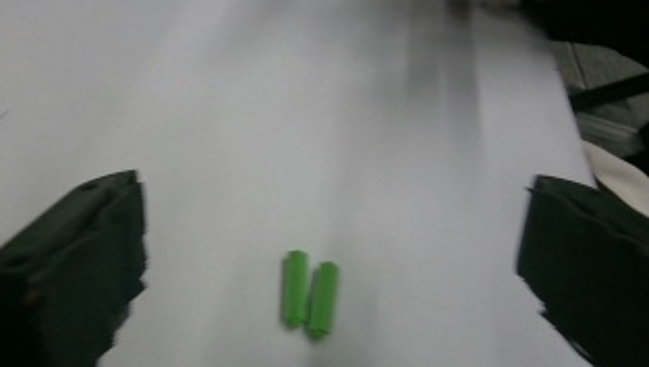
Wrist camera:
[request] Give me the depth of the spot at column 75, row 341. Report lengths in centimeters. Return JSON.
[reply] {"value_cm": 6.6}
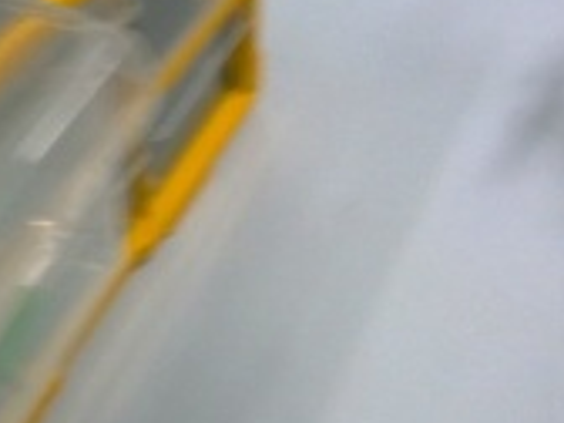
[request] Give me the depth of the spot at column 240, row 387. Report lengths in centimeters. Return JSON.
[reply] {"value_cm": 40.1}
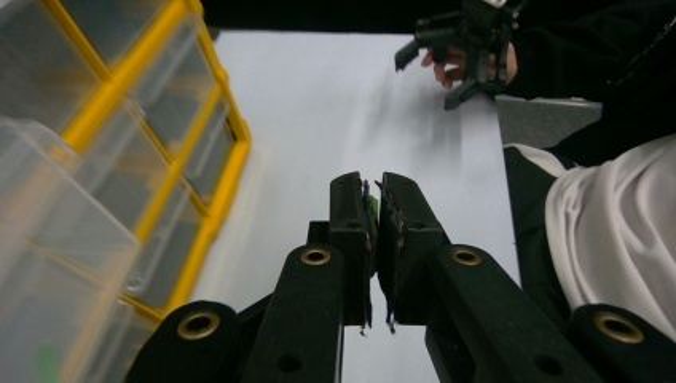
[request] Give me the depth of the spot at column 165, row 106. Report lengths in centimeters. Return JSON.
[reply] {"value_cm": 30.3}
